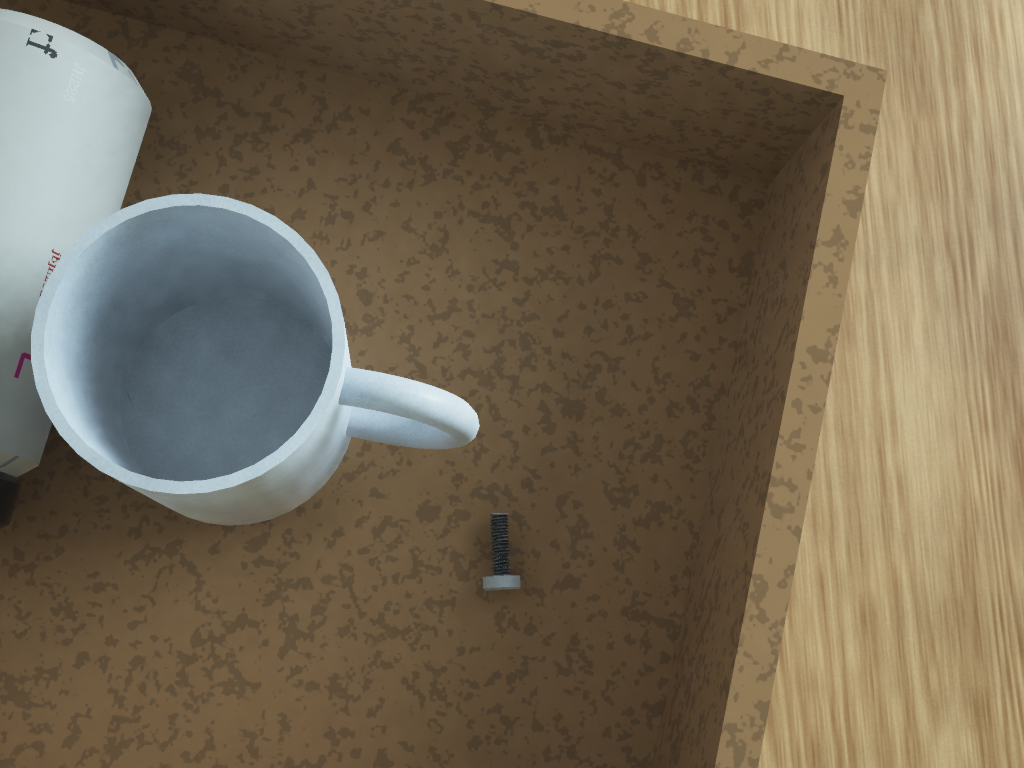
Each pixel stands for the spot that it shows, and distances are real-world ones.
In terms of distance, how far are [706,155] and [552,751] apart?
0.640 ft

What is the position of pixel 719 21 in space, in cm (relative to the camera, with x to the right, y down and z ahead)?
(7.2, -12.5, 43.5)

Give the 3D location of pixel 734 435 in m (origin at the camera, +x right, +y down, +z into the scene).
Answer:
(0.067, 0.016, 0.382)

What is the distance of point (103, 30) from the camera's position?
16.18 inches

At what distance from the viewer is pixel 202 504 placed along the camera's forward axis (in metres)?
0.321

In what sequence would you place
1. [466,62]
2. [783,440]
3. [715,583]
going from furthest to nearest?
[466,62] → [715,583] → [783,440]

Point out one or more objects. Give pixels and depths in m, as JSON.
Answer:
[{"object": "bolt", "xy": [500, 556], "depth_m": 0.383}]

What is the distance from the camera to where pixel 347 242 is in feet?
1.329

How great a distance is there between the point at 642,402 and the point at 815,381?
3.12 inches

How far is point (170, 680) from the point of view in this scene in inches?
14.74

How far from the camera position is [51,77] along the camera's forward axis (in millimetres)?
343

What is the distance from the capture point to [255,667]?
377 mm

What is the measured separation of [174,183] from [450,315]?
9.8cm

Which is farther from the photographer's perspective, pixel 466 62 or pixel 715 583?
pixel 466 62

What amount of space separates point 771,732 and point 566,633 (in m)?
0.071

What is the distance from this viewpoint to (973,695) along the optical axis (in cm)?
39.9

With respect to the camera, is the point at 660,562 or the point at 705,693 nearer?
the point at 705,693

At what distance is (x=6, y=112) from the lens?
337 millimetres
